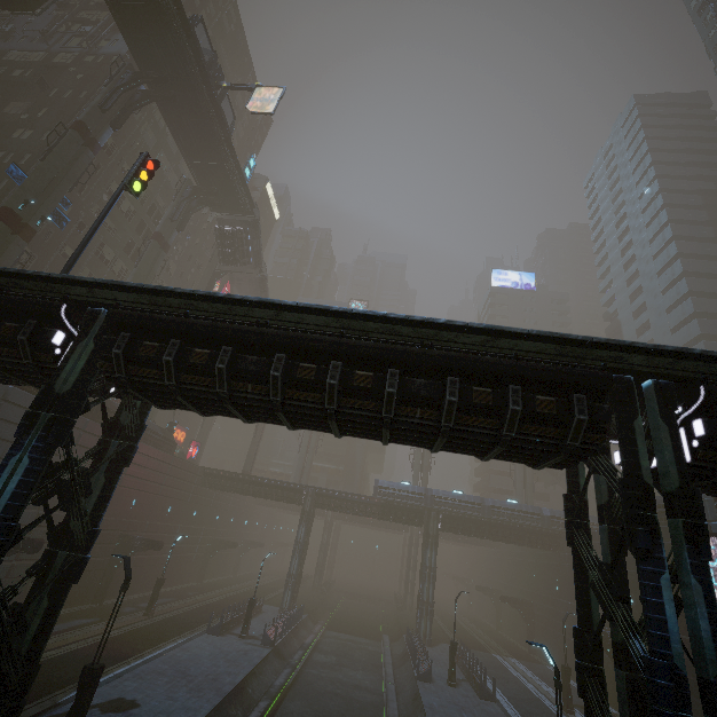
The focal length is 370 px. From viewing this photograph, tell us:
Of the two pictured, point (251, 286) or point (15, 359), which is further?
point (251, 286)

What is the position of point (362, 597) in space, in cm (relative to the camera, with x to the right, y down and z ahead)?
(60, 3919, 6028)

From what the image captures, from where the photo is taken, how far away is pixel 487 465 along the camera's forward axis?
6558 centimetres

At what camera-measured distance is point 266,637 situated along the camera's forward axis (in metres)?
26.2

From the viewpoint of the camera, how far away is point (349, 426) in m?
9.46

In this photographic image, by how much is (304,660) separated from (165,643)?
10324mm

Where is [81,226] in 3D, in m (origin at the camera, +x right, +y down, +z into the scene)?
(-26.80, -12.81, 35.48)

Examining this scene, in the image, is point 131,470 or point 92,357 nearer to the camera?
point 92,357

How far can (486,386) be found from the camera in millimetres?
8472

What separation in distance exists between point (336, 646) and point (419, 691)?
12.9 metres

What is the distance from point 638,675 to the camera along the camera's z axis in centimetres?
813

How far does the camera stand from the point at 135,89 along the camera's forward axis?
102 feet

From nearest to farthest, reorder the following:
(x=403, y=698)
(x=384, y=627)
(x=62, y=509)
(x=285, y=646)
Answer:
(x=62, y=509) < (x=403, y=698) < (x=285, y=646) < (x=384, y=627)

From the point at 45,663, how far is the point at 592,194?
308 ft

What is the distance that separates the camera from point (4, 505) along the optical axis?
7.84m

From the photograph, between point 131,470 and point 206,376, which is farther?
point 131,470

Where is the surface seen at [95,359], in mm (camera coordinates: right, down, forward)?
(-6744, 13, 9405)

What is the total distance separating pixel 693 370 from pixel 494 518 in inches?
1361

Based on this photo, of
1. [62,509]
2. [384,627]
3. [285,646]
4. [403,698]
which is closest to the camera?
[62,509]

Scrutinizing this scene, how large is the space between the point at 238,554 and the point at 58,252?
46239 millimetres

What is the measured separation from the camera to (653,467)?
885 centimetres

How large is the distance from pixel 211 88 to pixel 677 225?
5747 cm

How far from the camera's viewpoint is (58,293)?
9.86m
